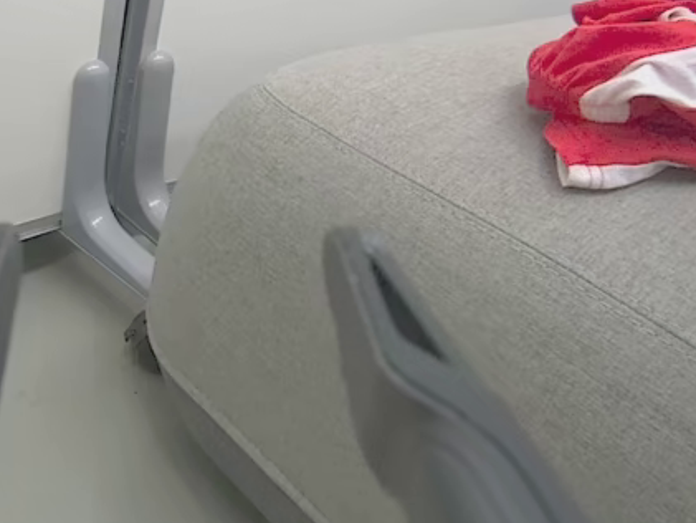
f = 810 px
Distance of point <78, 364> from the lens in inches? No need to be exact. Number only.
28

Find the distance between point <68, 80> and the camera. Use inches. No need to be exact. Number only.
28

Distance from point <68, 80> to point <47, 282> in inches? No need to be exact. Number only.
9

